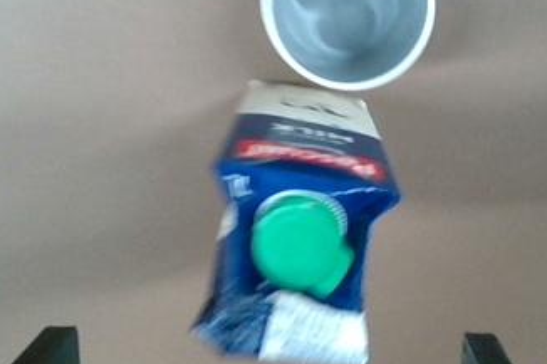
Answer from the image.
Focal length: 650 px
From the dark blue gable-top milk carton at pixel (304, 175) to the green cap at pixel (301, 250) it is 0.03 m.
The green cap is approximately 0.04 m in width.
